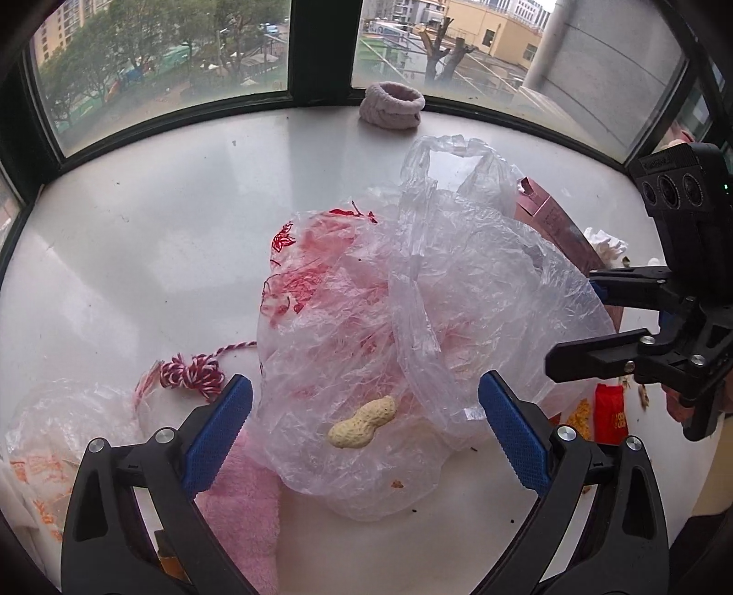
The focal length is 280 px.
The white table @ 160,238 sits 18.3 cm from the camera.
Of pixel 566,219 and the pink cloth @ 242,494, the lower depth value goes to the pink cloth @ 242,494.
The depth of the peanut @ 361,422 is 8.5 cm.
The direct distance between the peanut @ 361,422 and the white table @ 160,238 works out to 21.2 cm.
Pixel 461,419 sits 9.1 cm from the camera.
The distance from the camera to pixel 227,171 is 22.5 cm.
